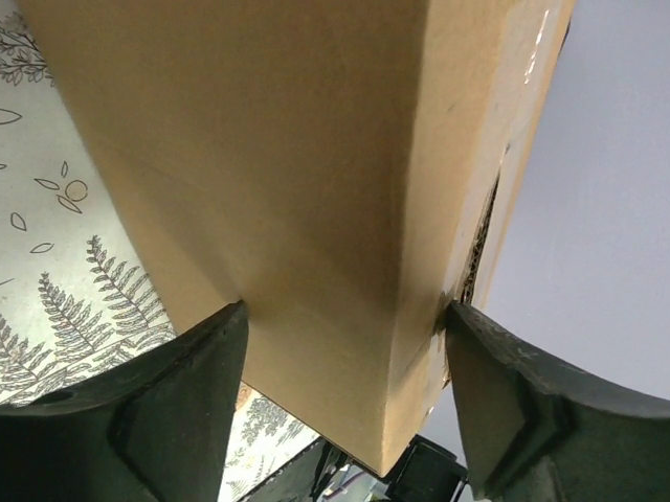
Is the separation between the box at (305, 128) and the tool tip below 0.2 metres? Yes
